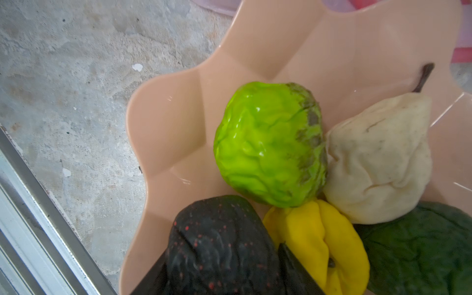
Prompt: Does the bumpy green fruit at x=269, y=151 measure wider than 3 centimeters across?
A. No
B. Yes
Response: B

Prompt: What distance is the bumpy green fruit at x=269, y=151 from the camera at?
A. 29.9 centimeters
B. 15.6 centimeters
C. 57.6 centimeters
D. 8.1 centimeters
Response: D

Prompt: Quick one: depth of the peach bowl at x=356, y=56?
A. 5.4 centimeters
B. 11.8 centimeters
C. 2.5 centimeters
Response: B

